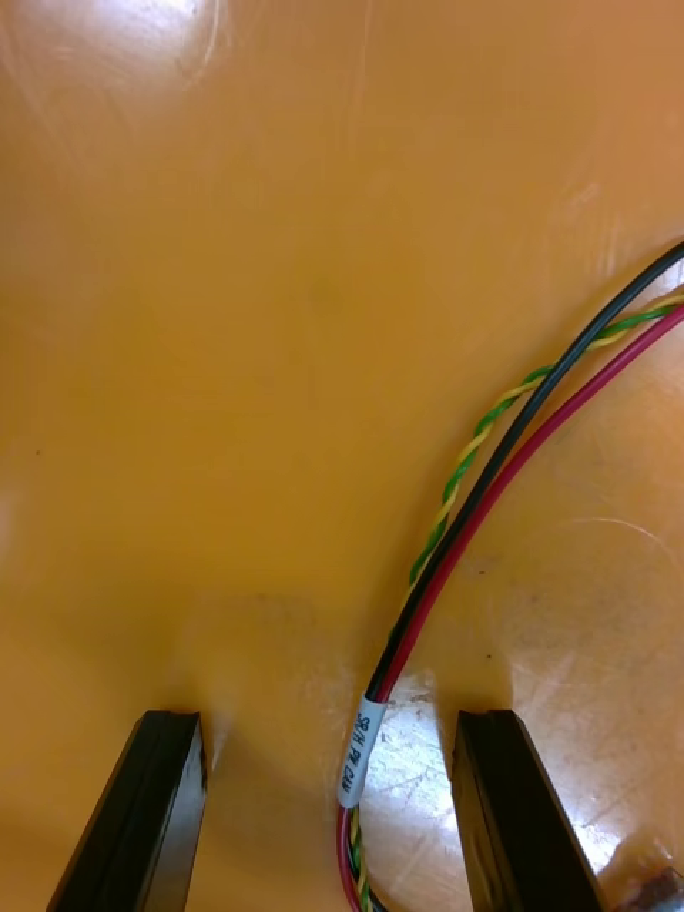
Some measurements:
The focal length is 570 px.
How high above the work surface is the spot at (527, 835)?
0.024m.

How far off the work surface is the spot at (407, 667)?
0.000m.

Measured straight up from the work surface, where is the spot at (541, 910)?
0.033m.

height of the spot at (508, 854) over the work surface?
0.027m.

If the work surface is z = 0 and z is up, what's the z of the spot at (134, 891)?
0.032m.

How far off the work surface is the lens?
0.083m.

